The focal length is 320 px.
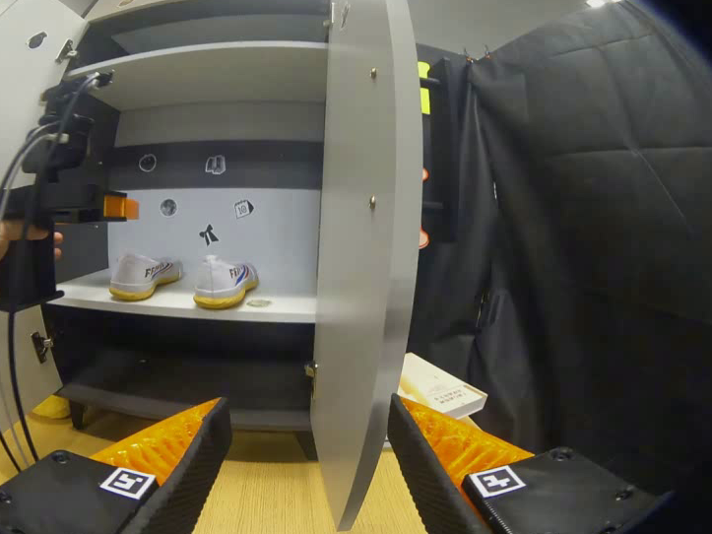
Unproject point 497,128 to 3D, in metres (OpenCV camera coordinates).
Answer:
(0.543, -0.571, 0.976)

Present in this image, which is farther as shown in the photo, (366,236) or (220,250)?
(220,250)

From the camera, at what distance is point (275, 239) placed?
657mm

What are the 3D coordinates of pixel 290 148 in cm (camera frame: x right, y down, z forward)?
(-13.6, -29.5, 63.1)

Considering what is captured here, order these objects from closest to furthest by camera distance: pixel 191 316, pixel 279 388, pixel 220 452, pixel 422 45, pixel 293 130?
1. pixel 220 452
2. pixel 191 316
3. pixel 279 388
4. pixel 293 130
5. pixel 422 45

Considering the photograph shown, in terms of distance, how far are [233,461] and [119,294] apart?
1.214ft

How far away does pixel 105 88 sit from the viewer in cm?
36.6

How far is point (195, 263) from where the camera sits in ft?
2.034

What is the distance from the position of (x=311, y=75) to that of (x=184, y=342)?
2.262ft

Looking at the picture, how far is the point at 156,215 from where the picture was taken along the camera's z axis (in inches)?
22.84

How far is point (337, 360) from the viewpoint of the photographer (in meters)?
0.263

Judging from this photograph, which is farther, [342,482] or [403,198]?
[342,482]

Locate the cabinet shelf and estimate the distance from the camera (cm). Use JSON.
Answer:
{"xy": [279, 306], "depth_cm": 42.8}

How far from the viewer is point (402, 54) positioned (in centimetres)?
13.3

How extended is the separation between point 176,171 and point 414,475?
713 millimetres

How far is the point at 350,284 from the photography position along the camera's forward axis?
0.758 ft

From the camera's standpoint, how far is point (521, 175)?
0.899 metres

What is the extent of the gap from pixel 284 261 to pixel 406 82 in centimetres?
57.3
